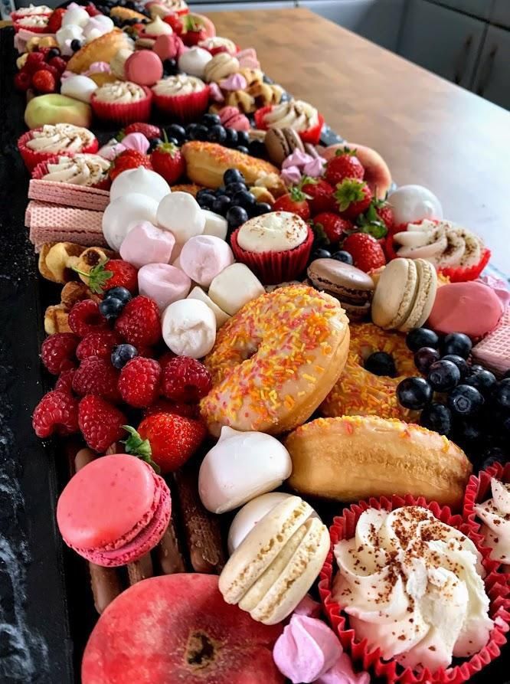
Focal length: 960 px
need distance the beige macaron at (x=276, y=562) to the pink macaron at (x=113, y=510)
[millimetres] 66
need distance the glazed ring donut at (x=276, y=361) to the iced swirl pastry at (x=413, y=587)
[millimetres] 115
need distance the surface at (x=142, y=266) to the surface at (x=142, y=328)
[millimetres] 54
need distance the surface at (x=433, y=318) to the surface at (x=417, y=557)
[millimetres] 148
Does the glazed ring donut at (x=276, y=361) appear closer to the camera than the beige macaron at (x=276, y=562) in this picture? No.
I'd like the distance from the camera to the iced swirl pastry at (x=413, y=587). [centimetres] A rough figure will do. 36
